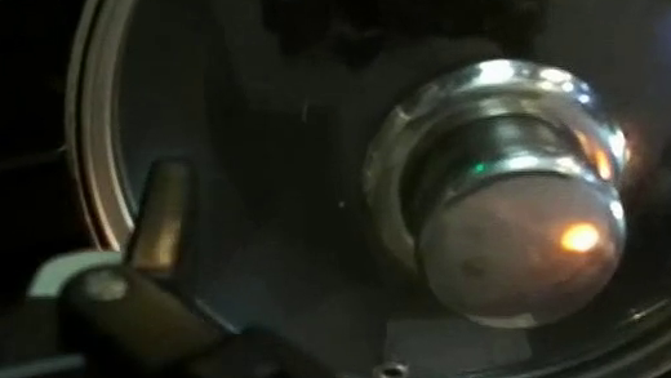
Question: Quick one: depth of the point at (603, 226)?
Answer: approximately 206 mm

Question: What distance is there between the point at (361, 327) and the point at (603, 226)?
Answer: approximately 93 mm

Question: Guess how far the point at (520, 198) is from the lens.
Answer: approximately 200 mm

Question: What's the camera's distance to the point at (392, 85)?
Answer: approximately 233 mm

